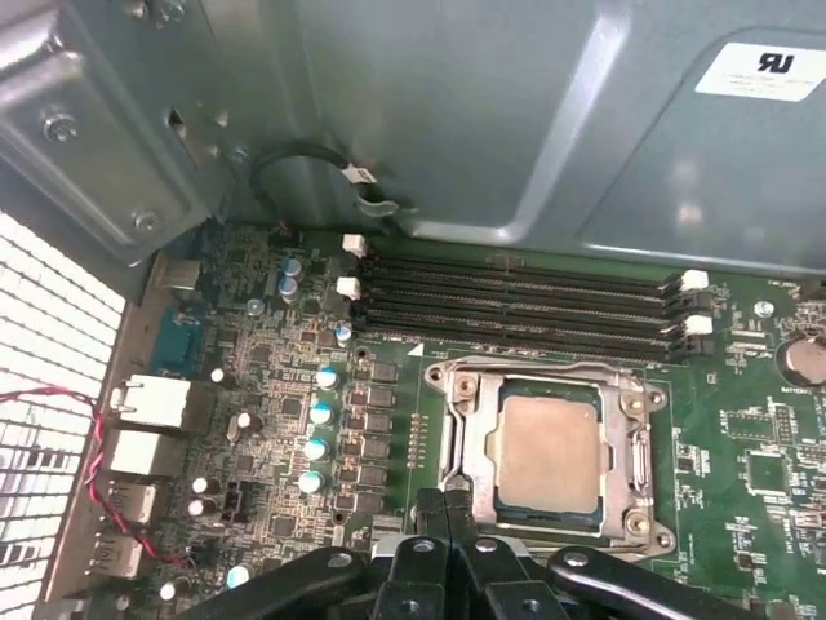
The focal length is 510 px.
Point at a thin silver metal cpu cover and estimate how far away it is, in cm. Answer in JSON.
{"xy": [546, 382], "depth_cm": 21.6}
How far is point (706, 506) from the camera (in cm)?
20.3
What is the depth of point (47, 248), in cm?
14.4
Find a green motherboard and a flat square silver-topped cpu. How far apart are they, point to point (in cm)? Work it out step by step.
Green motherboard: pixel (736, 454), depth ≈ 21.0 cm
Flat square silver-topped cpu: pixel (549, 454), depth ≈ 20.0 cm
Gap across the image ≈ 8.1 cm
Depth gap = 21.0 - 20.0 = 1.0 cm
Distance = sqrt(gap across the image^2 + depth gap^2) = sqrt(8.1^2 + 1.0^2) = 8.2 cm
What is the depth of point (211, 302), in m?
0.22
